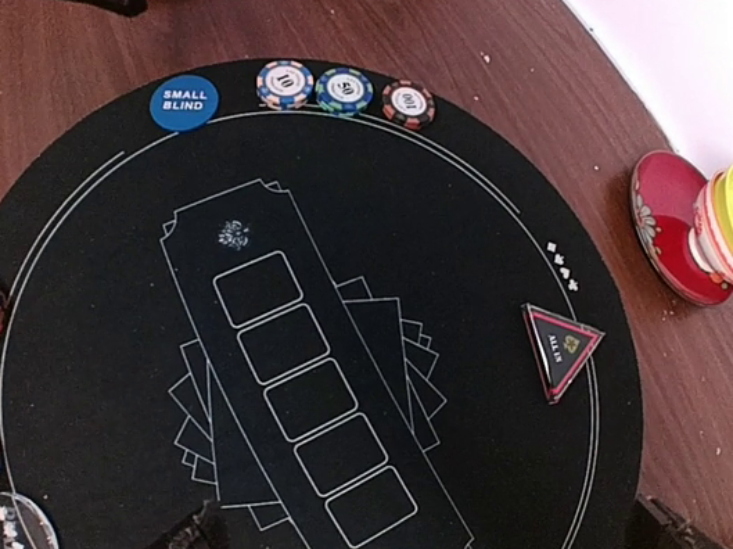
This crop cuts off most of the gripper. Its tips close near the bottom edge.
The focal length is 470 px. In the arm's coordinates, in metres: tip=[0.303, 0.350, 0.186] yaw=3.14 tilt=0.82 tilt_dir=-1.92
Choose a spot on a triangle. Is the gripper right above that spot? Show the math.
Triangle: at (563, 341)
Where the gripper would land: (328, 484)
Gap right in the picture ≈ 0.156 m
Gap up in the picture ≈ 0.089 m
Picture right, in the arm's axes = (cos(yaw), sin(yaw)) = (cos(3.14), sin(3.14)) = (-1.000, 0.002)
Picture up, in the arm's axes = (-sin(yaw), cos(yaw)) = (-0.002, -1.000)
Move = gap right * picture right + gap up * picture up = 0.156 * (-1.000, 0.002) + 0.089 * (-0.002, -1.000) = (-0.156, -0.089) m
Goal = tip + move = (0.303, 0.350) + (-0.156, -0.089) = (0.147, 0.261) m
Distance to move = sqrt((-0.156)^2 + (-0.089)^2) = 0.180 m
Lined up (within 0.02 m)? 0.180 >= 0.02, so no
